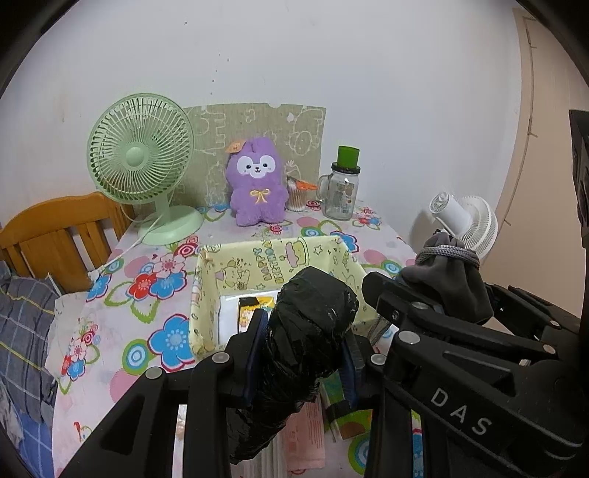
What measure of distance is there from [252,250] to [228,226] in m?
0.255

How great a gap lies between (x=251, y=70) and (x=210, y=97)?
124mm

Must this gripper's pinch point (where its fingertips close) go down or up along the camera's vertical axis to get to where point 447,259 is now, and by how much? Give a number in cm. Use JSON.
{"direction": "up", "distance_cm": 3.4}

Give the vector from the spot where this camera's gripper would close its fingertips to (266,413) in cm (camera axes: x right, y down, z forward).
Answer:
(-1.3, 3.6, -4.6)

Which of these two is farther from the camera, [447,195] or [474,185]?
[474,185]

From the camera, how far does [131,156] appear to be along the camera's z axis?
0.274 metres

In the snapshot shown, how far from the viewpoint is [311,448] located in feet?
0.551

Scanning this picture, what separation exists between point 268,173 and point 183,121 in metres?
0.235

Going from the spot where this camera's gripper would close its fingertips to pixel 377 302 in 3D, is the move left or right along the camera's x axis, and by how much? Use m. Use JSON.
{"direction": "right", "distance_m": 0.043}

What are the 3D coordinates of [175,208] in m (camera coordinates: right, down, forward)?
(-0.325, -0.131, 0.533)

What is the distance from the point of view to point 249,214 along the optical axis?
1.641ft

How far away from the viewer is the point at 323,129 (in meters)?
0.551

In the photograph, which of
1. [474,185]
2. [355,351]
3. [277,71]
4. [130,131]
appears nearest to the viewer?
[355,351]

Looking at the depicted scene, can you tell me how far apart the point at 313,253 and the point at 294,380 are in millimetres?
245

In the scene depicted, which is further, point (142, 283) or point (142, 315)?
point (142, 283)

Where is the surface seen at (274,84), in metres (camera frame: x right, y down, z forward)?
(-0.057, -0.436, 0.448)

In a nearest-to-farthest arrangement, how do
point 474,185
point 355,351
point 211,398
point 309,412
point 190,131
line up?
point 211,398, point 355,351, point 309,412, point 190,131, point 474,185

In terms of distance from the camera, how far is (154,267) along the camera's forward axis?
37.9cm

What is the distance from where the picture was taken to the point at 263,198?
495 millimetres

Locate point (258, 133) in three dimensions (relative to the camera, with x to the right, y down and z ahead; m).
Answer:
(-0.099, -0.322, 0.521)

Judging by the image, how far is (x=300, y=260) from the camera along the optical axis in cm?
32.1

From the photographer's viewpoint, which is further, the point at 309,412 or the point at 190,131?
the point at 190,131

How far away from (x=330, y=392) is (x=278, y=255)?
0.186 metres

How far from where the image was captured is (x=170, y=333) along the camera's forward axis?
271 mm

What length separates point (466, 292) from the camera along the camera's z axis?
8.7cm

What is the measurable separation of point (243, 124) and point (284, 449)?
640 mm

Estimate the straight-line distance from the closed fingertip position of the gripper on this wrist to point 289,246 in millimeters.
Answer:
182
